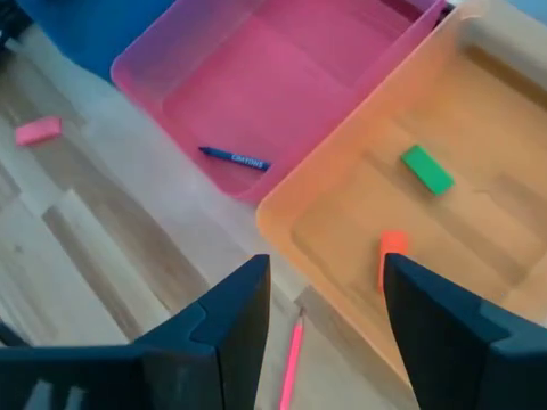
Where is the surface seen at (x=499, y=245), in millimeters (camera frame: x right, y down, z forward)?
(185, 33, 289)

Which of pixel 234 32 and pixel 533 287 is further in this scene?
pixel 234 32

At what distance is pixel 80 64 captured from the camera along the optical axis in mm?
371

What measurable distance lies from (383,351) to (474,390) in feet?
0.823

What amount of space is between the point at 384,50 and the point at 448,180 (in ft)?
0.480

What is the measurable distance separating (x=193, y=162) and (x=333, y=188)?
0.143m

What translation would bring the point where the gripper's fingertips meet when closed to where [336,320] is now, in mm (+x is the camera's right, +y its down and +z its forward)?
(36, 78, 196)

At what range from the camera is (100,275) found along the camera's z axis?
364mm

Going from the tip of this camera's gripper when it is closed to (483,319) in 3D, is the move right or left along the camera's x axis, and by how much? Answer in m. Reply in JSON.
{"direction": "right", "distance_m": 0.021}

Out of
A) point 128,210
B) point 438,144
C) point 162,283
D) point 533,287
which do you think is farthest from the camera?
point 128,210

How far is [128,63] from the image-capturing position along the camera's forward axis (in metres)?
0.349

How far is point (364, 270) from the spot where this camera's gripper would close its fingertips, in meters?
0.213

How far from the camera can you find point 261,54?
1.273 ft

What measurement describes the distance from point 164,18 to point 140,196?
17.0cm

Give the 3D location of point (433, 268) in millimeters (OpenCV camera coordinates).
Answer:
(132, 52, 297)

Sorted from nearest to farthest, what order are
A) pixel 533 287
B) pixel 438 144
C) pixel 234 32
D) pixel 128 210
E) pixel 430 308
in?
pixel 430 308
pixel 533 287
pixel 438 144
pixel 128 210
pixel 234 32

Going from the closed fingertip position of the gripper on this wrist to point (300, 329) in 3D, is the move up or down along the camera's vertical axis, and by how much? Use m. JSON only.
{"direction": "down", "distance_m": 0.086}

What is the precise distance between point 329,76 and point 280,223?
15.6 centimetres

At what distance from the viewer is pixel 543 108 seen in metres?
0.306

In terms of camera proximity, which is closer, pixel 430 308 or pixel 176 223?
pixel 430 308

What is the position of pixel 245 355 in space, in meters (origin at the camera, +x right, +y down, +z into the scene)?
(-0.005, 0.030, 0.074)

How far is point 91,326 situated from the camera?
13.87 inches

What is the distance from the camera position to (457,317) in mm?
66

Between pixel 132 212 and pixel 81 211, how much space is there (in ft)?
0.191

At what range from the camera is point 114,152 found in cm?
39.8

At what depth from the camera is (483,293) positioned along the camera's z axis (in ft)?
0.929

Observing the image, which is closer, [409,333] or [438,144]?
[409,333]
